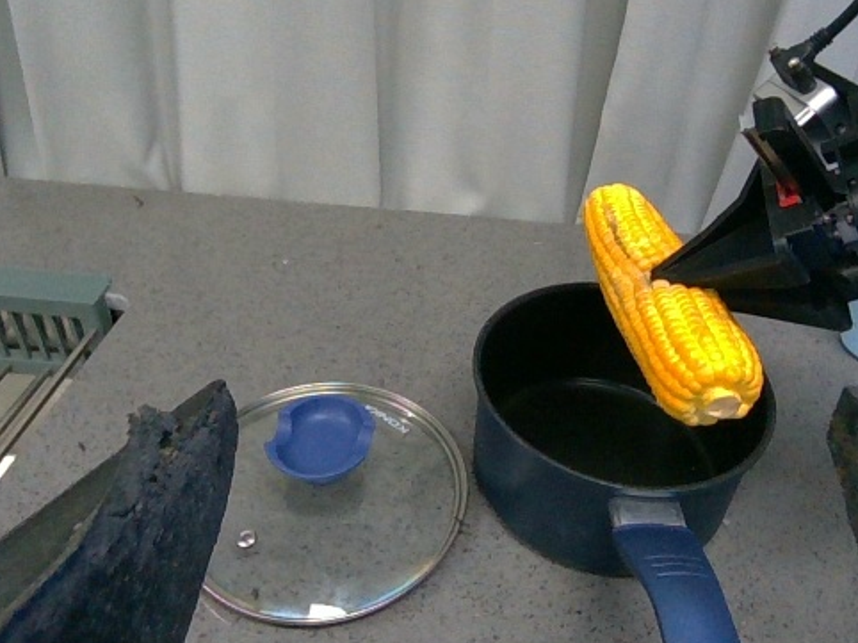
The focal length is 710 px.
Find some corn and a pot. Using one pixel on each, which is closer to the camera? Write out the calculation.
Corn: pixel (702, 366), depth ≈ 29.9 cm
Pot: pixel (611, 488), depth ≈ 33.6 cm
Comparison: 29.9 < 33.6
Closer: corn
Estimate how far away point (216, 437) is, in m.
0.09
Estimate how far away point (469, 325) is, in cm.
57.0
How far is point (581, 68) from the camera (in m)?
0.63
